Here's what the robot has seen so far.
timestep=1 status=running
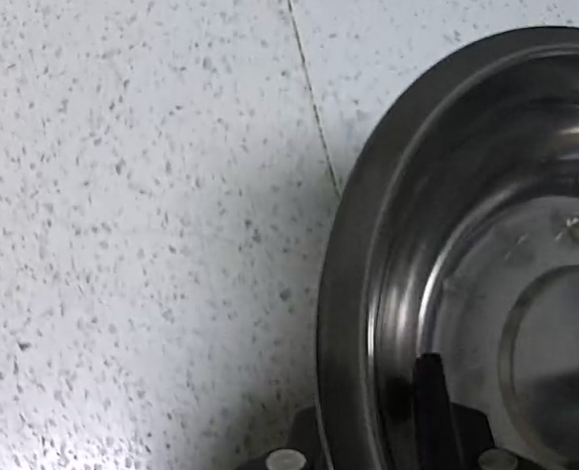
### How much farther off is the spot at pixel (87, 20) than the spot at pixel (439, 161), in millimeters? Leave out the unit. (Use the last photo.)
29

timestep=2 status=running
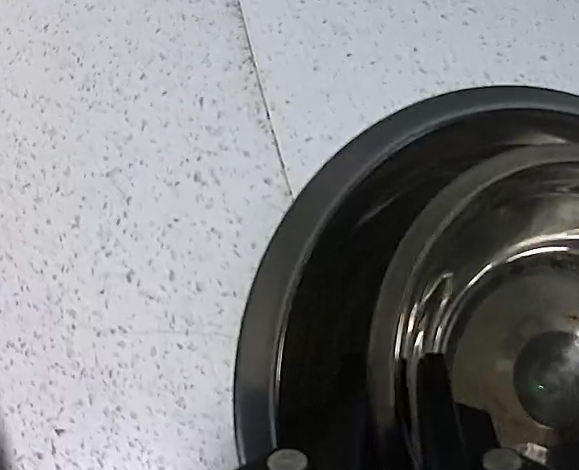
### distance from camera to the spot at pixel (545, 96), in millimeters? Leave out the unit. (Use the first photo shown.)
123

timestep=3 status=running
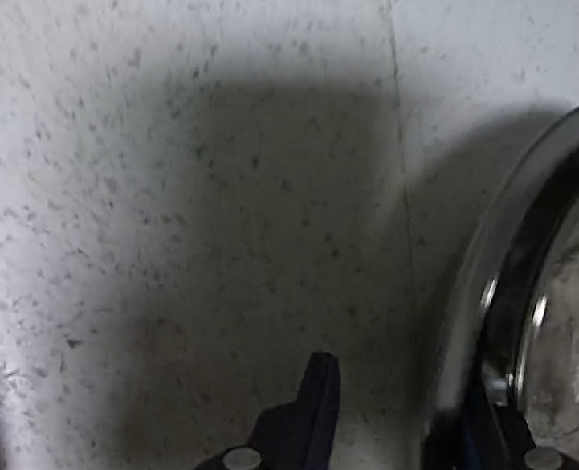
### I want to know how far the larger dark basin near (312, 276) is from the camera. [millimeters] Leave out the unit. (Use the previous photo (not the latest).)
109

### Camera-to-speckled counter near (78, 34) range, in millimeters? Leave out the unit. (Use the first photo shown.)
145

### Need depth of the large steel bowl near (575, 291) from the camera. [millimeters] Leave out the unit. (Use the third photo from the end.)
136

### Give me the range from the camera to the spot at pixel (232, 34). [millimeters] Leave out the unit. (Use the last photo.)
139

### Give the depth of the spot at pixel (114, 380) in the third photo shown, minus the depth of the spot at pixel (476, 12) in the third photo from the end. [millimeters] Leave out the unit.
-41

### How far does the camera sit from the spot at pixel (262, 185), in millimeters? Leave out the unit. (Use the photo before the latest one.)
171

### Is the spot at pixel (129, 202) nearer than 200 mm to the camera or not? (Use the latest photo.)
Yes.

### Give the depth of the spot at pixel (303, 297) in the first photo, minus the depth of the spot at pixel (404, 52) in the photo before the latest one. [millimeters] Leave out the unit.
-68

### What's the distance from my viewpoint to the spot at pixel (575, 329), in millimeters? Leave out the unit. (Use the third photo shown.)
163

